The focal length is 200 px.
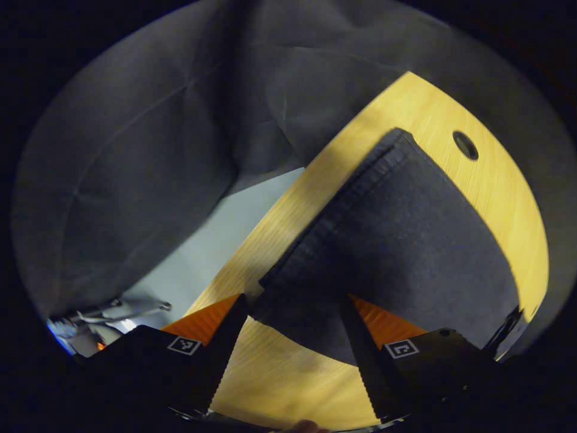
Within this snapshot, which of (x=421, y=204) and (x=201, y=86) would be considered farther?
(x=201, y=86)

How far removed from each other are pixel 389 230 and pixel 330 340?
13.2 centimetres

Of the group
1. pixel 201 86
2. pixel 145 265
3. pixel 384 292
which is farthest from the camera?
pixel 145 265

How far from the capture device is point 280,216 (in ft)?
0.521

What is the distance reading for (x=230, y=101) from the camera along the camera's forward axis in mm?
370

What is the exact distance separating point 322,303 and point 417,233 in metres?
0.116

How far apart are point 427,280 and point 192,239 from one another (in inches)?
37.58

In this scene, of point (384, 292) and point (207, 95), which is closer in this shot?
point (384, 292)

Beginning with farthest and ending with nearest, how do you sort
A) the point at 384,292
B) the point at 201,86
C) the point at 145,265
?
1. the point at 145,265
2. the point at 201,86
3. the point at 384,292

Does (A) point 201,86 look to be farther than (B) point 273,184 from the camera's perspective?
No

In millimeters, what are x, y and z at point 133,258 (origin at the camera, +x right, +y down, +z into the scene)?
(-696, 205, 636)

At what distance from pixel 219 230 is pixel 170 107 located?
2.225 ft

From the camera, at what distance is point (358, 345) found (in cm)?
8.6

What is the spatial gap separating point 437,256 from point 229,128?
54.9 cm

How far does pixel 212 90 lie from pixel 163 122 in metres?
0.132

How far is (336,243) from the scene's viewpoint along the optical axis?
0.154m

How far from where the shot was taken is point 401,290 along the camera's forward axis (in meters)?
0.149

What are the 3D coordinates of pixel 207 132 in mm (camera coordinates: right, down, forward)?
(-210, -245, 422)

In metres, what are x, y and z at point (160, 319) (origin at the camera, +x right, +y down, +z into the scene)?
(-0.832, 0.737, 0.855)

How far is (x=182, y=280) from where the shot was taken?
882mm

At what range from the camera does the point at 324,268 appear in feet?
0.499

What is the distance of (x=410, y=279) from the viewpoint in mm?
150

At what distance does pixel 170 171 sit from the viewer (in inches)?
17.08
